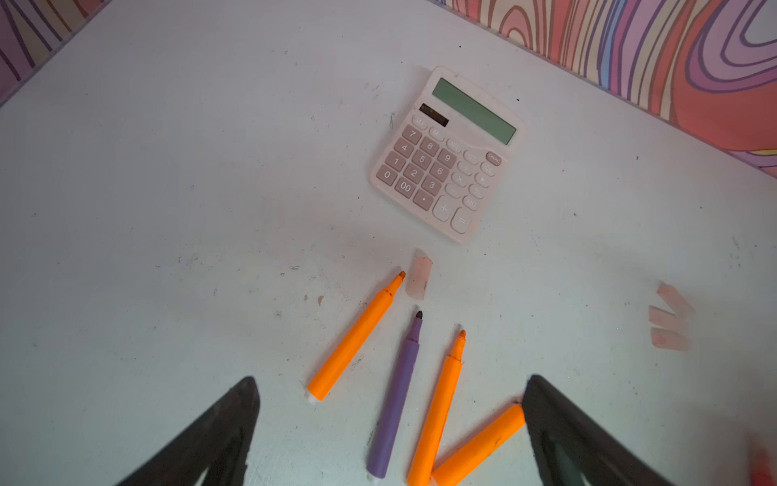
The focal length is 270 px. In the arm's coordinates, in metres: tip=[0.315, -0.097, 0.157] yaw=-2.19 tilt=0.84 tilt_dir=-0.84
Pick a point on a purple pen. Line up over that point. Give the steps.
Purple pen: pixel (397, 400)
Where the gripper would land: (347, 367)
Offset right in the picture ≈ 0.040 m
Offset up in the picture ≈ -0.024 m
Picture right, in the arm's axes = (cos(yaw), sin(yaw)) = (cos(-2.19), sin(-2.19)) = (-0.580, -0.814)
Picture up, in the arm's axes = (-sin(yaw), cos(yaw)) = (0.814, -0.580)
Move = offset right × picture right + offset up × picture up = 0.040 × (-0.580, -0.814) + (-0.024) × (0.814, -0.580) = (-0.043, -0.019) m
Goal = tip + move = (0.315, -0.097) + (-0.043, -0.019) = (0.272, -0.116) m
Length of the move = √((-0.043)² + (-0.019)²) = 0.047 m
Lined up already (within 0.02 m)? 0.047 ≥ 0.02, so no
